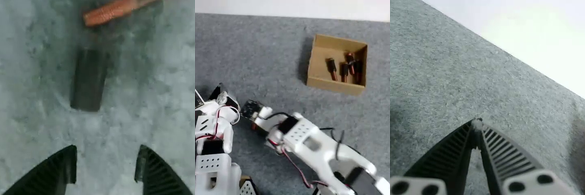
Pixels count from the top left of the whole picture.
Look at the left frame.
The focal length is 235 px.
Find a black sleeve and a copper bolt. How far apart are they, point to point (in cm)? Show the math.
Black sleeve: at (89, 79), depth ≈ 13.1 cm
Copper bolt: at (126, 4), depth ≈ 12.8 cm
Difference across the image ≈ 4.5 cm
Depth difference = 13.1 - 12.8 = 0.3 cm
Distance = √(difference across the image² + depth difference²) = √(4.5² + 0.3²) = 4.5 cm
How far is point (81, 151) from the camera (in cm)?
14.9
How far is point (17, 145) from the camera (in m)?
0.148
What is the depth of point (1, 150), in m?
0.148
